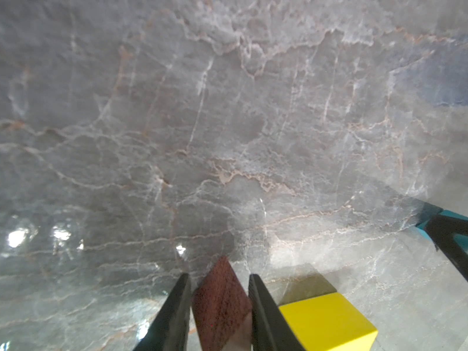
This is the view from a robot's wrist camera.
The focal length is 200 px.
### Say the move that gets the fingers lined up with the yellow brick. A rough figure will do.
Move 67 mm to the right and 42 mm down.

